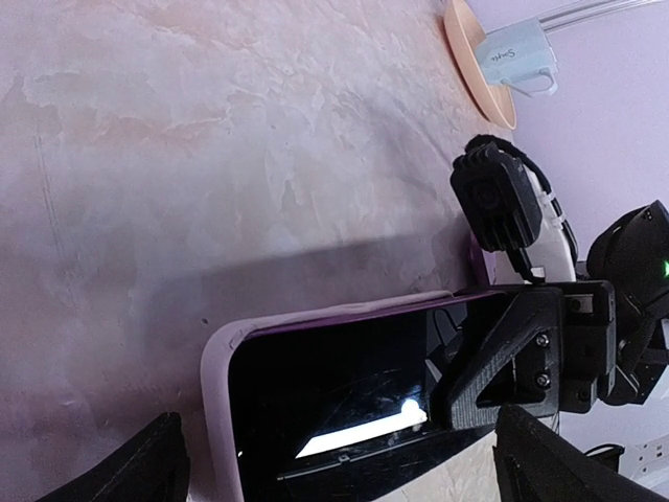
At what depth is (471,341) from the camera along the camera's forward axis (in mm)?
150

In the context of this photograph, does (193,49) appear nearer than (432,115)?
Yes

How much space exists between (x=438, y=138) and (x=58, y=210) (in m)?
0.27

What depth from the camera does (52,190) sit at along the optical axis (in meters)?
0.08

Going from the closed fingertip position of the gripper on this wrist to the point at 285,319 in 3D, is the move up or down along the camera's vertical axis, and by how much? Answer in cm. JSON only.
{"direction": "up", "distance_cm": 3.0}

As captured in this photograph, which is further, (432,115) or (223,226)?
(432,115)

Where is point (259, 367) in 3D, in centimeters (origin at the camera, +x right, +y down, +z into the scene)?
(-2.0, 3.0, 9.2)

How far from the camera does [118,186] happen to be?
0.10 metres

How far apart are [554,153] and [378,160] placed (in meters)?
0.56

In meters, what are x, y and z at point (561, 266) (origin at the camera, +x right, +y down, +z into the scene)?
(0.125, 0.008, 0.178)

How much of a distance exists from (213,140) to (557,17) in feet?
2.45

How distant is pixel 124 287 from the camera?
9.4 centimetres

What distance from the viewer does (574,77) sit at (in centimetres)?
54.7

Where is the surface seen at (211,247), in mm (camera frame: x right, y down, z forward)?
(-41, -1, 119)

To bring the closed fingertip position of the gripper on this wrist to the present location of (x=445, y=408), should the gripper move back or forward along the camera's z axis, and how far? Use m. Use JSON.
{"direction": "forward", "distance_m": 0.037}

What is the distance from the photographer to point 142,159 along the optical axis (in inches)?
4.07

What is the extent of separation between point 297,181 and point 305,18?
10.4 cm

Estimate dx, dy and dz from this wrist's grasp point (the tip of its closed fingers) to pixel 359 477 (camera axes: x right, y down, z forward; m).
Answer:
(0.006, 0.023, 0.011)

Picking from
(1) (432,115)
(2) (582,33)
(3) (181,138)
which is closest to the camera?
(3) (181,138)

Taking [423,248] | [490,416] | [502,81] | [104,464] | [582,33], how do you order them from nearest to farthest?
1. [104,464]
2. [490,416]
3. [423,248]
4. [502,81]
5. [582,33]

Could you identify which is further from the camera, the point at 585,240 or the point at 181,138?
the point at 585,240

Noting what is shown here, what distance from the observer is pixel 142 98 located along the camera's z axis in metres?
0.10

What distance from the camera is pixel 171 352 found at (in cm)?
10.2

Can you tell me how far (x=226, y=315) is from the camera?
4.67 inches

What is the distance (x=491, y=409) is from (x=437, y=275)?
11.3cm

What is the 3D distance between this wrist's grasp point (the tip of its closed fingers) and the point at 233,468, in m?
0.03

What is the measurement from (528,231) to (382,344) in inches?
3.95
